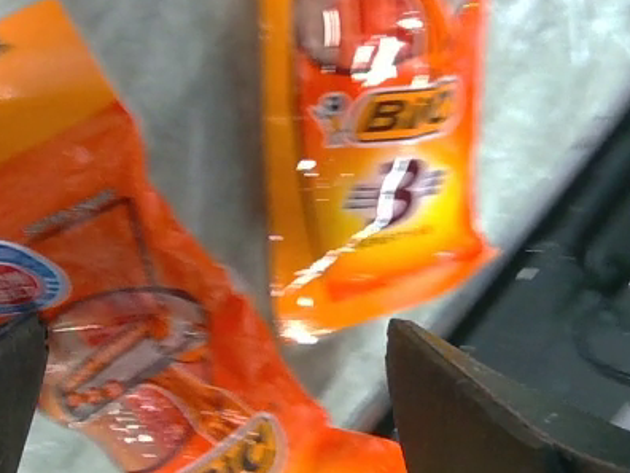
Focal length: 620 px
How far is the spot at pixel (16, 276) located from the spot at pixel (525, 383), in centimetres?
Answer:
Just about 21.0 centimetres.
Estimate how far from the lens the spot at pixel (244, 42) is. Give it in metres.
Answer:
0.160 metres, roughly.
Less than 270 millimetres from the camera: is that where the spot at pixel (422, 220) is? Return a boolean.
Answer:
true
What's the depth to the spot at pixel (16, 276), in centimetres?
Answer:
The camera is 12.2 centimetres from the spot at pixel (16, 276).
